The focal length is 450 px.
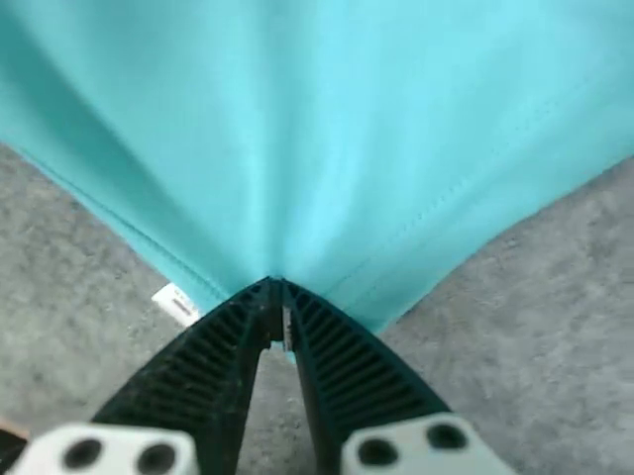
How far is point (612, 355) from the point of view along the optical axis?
0.154 m

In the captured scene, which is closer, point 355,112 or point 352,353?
point 352,353

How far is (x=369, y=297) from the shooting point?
5.43 inches

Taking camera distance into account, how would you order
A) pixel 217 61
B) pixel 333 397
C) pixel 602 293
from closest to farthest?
pixel 333 397
pixel 217 61
pixel 602 293

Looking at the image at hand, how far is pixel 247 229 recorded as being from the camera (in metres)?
0.132

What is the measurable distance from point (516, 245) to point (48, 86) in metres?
0.138

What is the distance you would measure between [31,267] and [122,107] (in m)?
0.059

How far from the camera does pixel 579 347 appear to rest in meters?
0.153

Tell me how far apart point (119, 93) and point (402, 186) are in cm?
8.2

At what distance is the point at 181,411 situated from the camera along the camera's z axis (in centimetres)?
8.4

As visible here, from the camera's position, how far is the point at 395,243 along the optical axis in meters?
0.134

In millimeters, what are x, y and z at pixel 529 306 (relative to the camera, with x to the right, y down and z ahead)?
(71, 24, 146)

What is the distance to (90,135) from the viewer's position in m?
0.122

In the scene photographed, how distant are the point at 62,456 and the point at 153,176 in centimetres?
7.6

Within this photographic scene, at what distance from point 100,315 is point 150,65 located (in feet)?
0.262

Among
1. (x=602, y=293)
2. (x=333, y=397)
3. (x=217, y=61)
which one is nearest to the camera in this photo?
(x=333, y=397)

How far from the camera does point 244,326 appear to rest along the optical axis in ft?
0.358

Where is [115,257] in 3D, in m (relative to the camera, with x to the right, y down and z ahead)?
(-0.059, 0.008, 0.137)

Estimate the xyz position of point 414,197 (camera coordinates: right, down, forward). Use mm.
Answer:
(30, -10, 131)

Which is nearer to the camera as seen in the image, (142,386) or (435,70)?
(142,386)

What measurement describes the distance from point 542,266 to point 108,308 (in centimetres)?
13.7

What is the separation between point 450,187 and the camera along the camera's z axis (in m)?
0.130

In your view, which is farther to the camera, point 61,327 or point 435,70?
point 61,327
